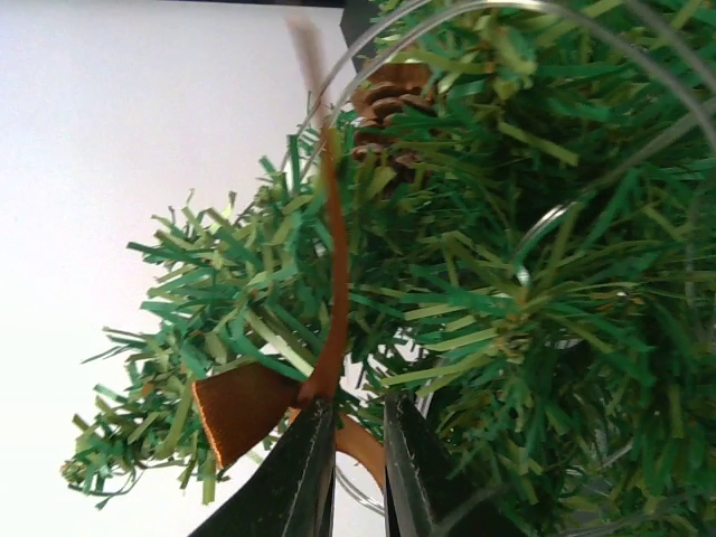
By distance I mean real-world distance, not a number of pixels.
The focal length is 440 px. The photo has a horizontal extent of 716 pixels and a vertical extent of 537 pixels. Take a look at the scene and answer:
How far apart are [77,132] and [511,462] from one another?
2.054 feet

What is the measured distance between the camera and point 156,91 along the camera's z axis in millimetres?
595

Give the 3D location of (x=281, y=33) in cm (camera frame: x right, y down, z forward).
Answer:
(-12.4, -37.8, 69.3)

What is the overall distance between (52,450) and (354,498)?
0.296m

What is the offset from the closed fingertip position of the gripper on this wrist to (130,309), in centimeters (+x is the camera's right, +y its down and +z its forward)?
(-25.1, 0.8, 38.2)

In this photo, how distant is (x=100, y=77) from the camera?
58.2 centimetres

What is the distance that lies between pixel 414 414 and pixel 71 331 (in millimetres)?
487

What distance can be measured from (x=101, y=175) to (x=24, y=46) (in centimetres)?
22.3

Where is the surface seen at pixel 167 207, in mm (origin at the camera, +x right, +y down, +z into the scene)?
(-234, -78, 534)

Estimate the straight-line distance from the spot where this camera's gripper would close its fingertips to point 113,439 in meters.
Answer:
0.054

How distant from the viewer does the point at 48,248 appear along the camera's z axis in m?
0.481

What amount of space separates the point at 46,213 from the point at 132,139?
0.137 meters

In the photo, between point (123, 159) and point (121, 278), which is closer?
point (121, 278)

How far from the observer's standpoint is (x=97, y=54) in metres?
0.596

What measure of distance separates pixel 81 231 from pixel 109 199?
0.161 feet

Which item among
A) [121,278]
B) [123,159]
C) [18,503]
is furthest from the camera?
[123,159]

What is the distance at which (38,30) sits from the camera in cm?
58.8

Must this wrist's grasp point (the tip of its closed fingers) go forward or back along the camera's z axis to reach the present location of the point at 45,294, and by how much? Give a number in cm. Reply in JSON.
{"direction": "forward", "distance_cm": 36.6}

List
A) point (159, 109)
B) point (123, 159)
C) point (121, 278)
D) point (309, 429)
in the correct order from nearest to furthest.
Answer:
point (309, 429) < point (121, 278) < point (123, 159) < point (159, 109)

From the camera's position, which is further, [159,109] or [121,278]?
[159,109]

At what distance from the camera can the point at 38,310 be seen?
45.5 cm

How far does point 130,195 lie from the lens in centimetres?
52.9

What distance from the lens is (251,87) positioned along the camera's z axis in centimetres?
63.6

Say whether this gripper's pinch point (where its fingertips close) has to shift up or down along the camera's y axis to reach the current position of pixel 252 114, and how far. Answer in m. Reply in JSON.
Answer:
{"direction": "up", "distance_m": 0.254}

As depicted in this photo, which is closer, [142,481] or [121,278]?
[142,481]

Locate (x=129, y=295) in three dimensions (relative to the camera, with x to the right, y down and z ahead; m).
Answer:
(-0.254, 0.027, 0.483)

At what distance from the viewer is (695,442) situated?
0.286ft
